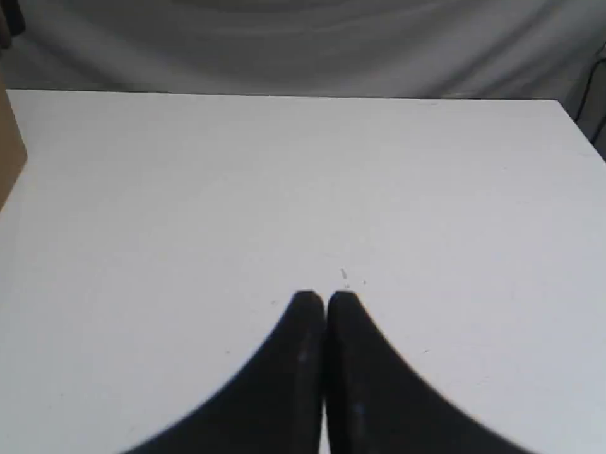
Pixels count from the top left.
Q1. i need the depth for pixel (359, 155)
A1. 568mm

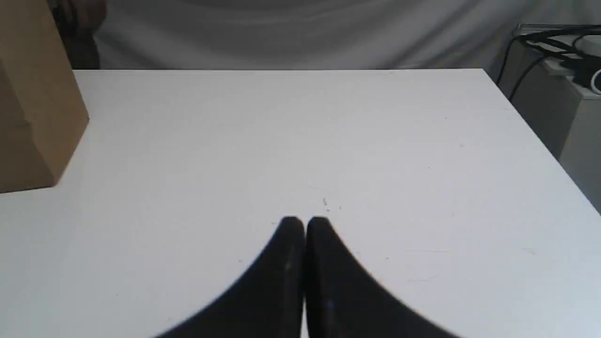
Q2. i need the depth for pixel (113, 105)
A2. 599mm

